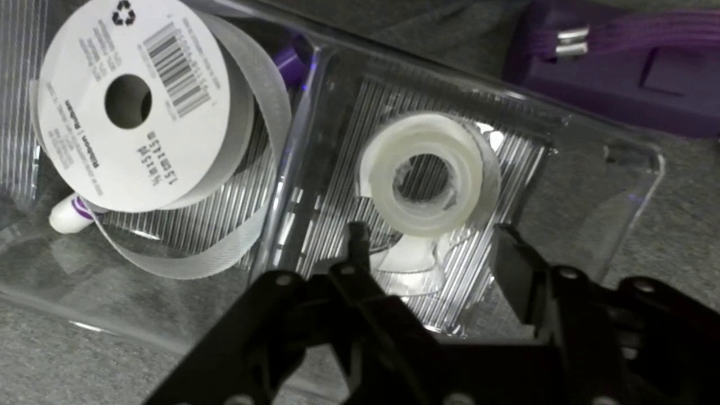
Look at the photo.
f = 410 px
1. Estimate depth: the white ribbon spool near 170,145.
about 5.8 inches
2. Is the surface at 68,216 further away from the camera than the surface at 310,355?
no
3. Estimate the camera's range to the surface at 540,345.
about 3.8 inches
